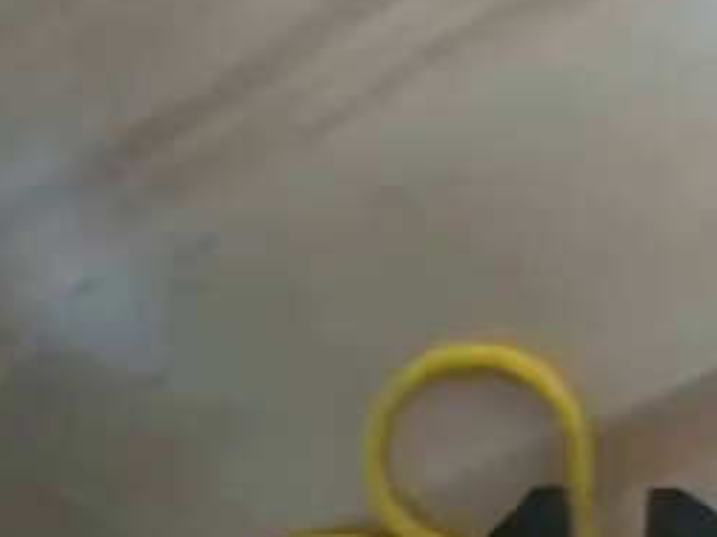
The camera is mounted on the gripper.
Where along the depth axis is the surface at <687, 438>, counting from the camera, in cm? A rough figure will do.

13 centimetres.

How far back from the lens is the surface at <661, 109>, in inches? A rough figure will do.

4 inches.

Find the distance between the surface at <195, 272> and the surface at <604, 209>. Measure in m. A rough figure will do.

0.06 metres.

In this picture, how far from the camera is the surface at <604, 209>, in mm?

119 millimetres.

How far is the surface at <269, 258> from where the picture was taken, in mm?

138 millimetres.

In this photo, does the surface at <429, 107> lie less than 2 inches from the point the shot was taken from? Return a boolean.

False

